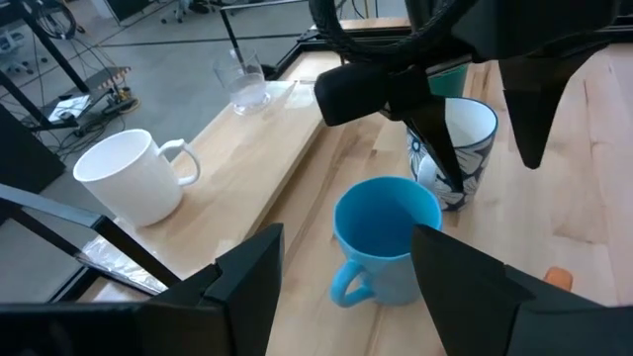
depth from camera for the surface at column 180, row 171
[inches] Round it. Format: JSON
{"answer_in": 18}
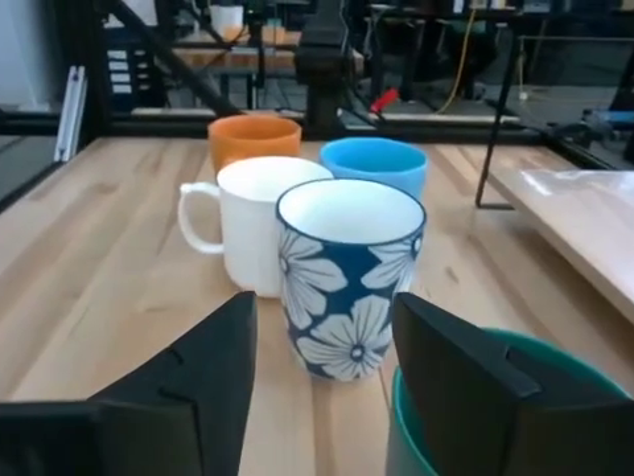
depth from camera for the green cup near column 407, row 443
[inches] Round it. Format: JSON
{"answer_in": 5}
